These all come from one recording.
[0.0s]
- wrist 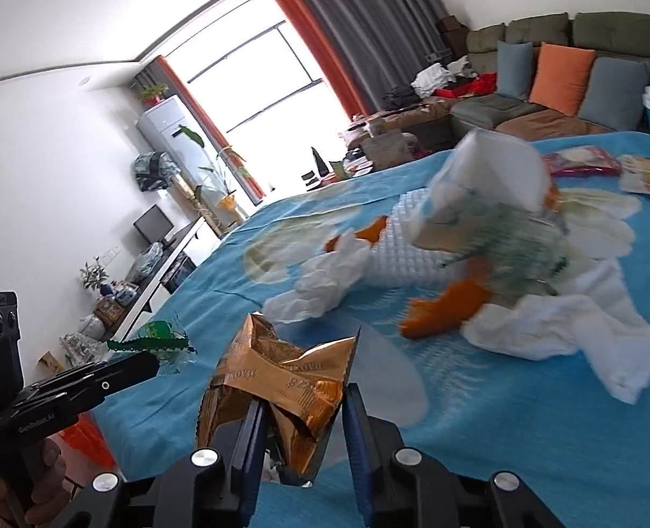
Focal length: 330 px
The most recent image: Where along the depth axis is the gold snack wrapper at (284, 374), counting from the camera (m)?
0.12

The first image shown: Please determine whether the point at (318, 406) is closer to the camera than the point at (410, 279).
Yep

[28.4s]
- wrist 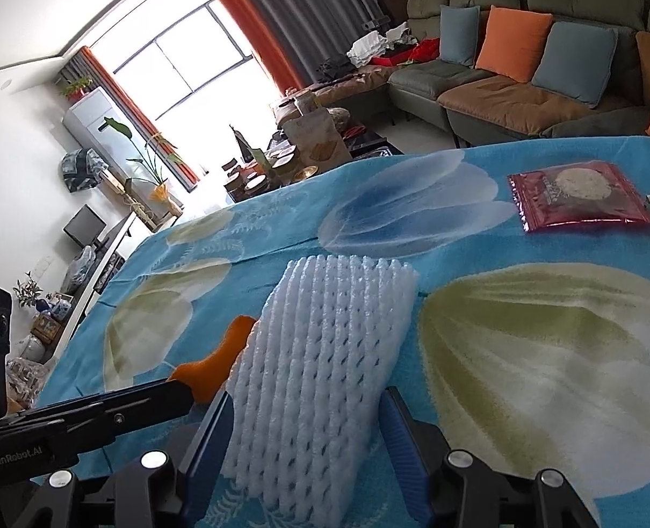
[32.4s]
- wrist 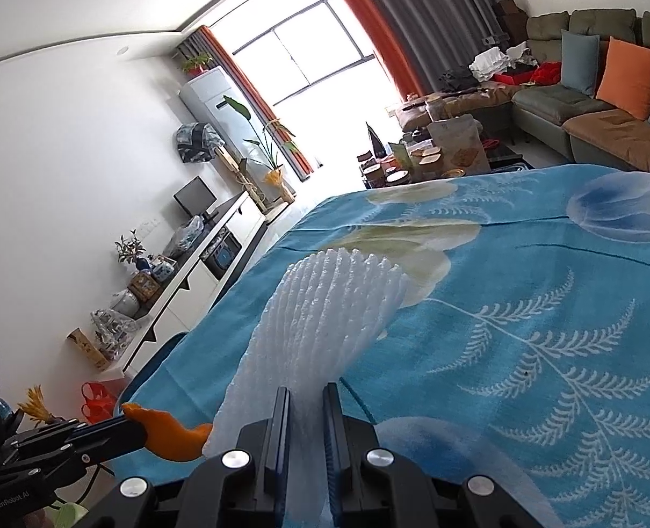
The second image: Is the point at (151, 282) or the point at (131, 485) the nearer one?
point at (131, 485)

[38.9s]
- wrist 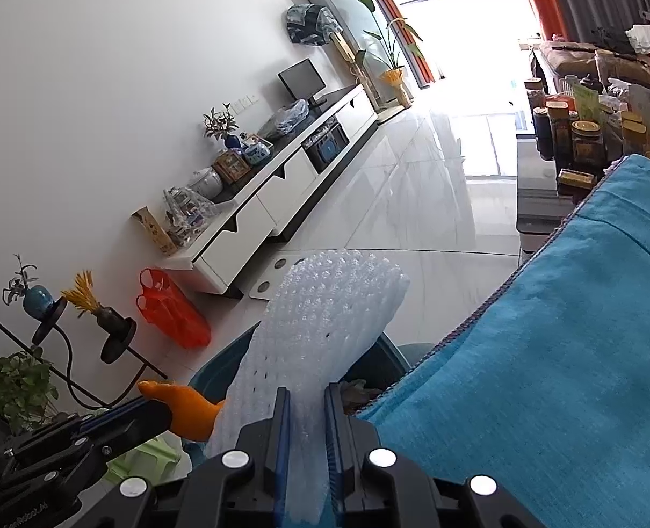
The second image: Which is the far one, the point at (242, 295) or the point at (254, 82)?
point at (254, 82)

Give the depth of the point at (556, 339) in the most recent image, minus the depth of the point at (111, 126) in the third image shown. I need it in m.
-2.04

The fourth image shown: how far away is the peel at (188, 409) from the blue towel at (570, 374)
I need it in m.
0.18

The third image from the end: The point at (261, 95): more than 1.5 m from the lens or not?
Yep

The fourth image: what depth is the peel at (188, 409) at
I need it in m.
0.14

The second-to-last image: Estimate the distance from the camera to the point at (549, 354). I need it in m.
0.14

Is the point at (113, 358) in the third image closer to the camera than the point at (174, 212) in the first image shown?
Yep

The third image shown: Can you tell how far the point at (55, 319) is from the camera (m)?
1.40

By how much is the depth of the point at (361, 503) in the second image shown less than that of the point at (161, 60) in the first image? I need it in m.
2.88

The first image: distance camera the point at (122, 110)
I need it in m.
2.93

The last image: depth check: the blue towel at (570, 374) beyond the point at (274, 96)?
Nope

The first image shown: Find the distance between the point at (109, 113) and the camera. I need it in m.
2.71

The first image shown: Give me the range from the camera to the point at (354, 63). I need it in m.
3.08

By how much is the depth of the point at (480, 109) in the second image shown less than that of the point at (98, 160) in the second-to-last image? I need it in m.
0.92

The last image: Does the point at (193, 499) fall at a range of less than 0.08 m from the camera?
Yep

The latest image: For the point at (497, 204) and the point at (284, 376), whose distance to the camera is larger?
point at (497, 204)

